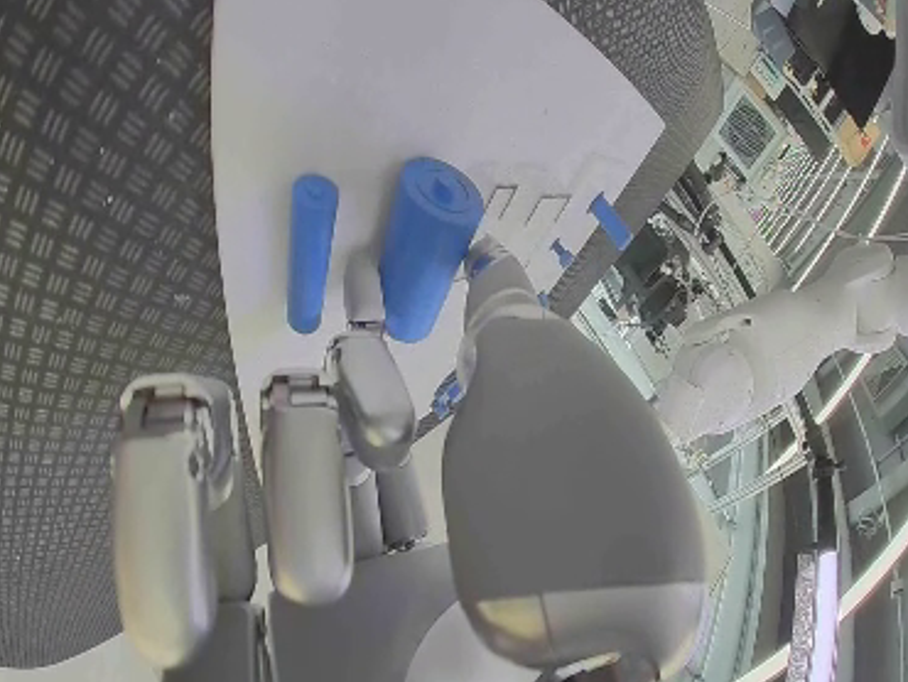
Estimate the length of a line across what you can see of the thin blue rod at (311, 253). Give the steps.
Physical size ≈ 4.8 cm
Opposite edges: (309, 332), (315, 175)
Size in pixels = sqrt((315 - 309)^2 + (332 - 175)^2) = 157 px
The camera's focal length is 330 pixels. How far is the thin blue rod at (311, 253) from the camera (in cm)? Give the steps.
Distance = focal length * physical size / size in pixels = 330 * 4.8 / 157 = 10.1 cm
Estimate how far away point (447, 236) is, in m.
0.115
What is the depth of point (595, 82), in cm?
15.0
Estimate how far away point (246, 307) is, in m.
0.114
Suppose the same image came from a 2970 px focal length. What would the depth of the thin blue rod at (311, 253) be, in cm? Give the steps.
Distance = focal length * physical size / size in pixels = 2970 * 4.8 / 157 = 90.8 cm
